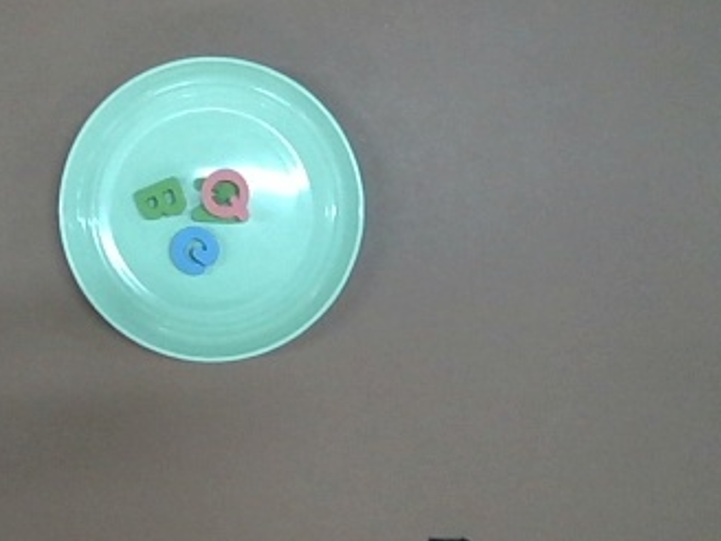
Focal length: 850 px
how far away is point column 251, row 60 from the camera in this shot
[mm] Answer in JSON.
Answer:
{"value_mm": 567}
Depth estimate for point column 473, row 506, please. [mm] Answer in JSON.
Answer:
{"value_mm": 610}
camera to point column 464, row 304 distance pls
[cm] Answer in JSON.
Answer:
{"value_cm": 60.1}
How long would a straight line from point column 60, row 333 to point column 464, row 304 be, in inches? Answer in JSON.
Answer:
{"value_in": 10.9}
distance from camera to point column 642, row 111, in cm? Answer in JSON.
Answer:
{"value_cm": 61.3}
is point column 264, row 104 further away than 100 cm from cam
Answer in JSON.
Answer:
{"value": false}
